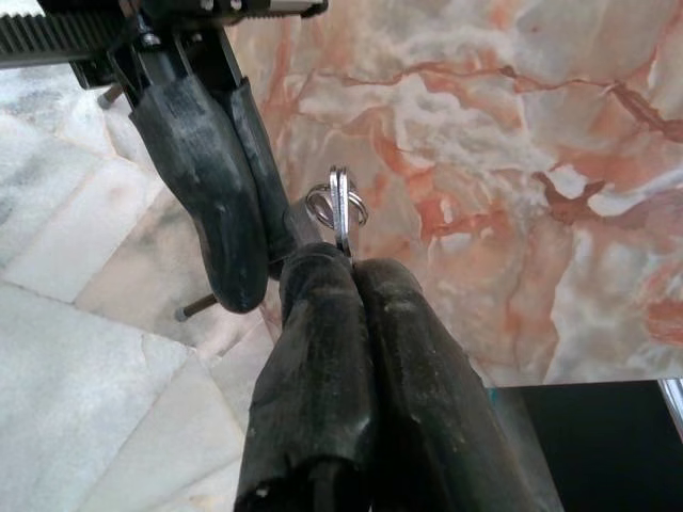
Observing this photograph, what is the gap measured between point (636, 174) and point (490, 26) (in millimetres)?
159

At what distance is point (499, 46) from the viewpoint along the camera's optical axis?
0.34m

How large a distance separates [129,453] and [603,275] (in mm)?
784

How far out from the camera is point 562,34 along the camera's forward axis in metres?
0.31

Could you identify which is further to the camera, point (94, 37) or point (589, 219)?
point (589, 219)

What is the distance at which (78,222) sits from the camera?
31.46 inches

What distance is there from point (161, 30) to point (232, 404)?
85.1 centimetres

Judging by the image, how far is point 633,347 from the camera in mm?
328

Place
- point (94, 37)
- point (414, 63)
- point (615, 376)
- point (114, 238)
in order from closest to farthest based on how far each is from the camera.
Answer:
point (94, 37) → point (615, 376) → point (414, 63) → point (114, 238)

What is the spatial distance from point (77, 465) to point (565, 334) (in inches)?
30.14

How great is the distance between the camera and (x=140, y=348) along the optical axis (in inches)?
31.50

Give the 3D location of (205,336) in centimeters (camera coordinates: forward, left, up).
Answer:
(86.8, 26.9, -17.8)

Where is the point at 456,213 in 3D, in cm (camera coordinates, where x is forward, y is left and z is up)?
(40.9, -11.2, 3.3)

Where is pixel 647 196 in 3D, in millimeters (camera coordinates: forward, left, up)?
(297, -215, 36)

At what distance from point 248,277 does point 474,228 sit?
0.32 meters

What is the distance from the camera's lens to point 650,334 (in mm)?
317

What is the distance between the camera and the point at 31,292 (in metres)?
0.74

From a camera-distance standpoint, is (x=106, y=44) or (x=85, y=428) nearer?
(x=106, y=44)

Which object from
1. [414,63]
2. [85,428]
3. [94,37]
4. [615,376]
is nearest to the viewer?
[94,37]

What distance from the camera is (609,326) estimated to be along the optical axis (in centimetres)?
33.6

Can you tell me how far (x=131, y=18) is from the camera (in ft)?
0.37

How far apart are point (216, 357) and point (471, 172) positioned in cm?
67.2

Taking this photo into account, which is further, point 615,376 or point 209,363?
point 209,363
